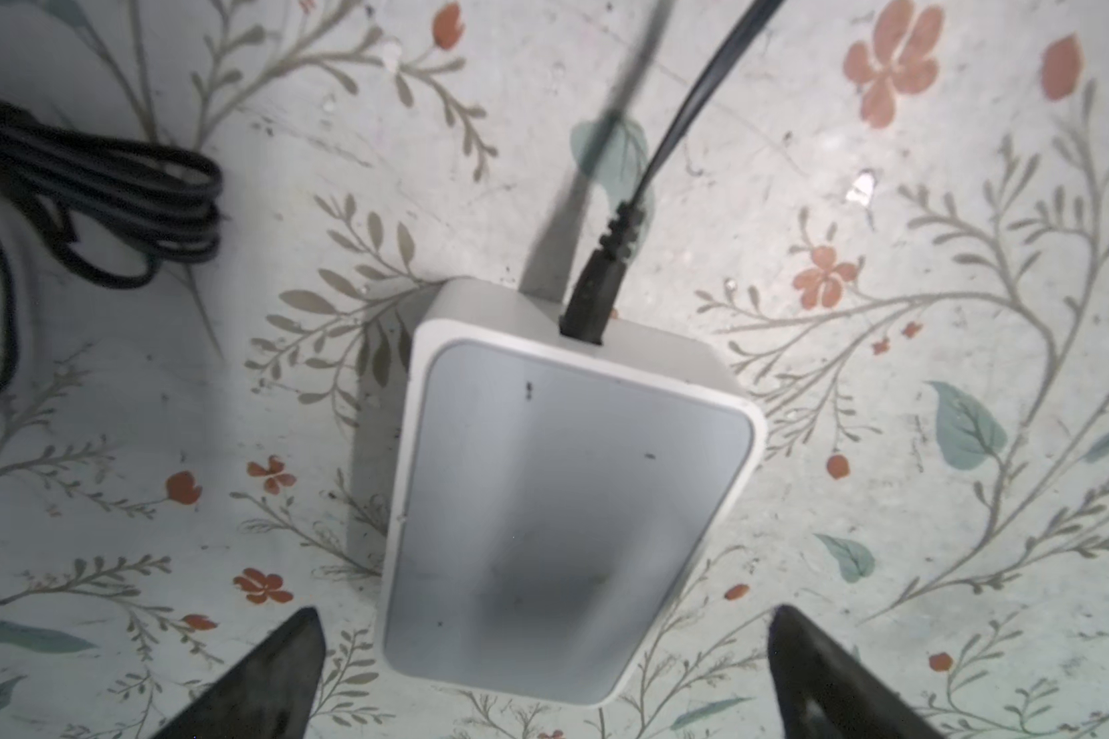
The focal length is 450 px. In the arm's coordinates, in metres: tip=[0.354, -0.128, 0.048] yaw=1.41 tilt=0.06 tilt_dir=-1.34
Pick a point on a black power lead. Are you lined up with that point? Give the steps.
Black power lead: pixel (587, 312)
Spot straight below the gripper: (544, 576)
Gap right in the picture ≈ 0.007 m
Gap up in the picture ≈ 0.060 m
Picture right, in the arm's axes = (cos(yaw), sin(yaw)) = (cos(1.41), sin(1.41)) = (0.160, 0.987)
Picture up, in the arm's axes = (-sin(yaw), cos(yaw)) = (-0.987, 0.160)
Move = gap right × picture right + gap up × picture up = 0.007 × (0.160, 0.987) + 0.060 × (-0.987, 0.160) = (-0.058, 0.017) m
Goal = tip + move = (0.354, -0.128) + (-0.058, 0.017) = (0.296, -0.111) m
Length of the move = √((-0.058)² + 0.017²) = 0.060 m
Lined up (within 0.02 m)? 0.060 ≥ 0.02, so no
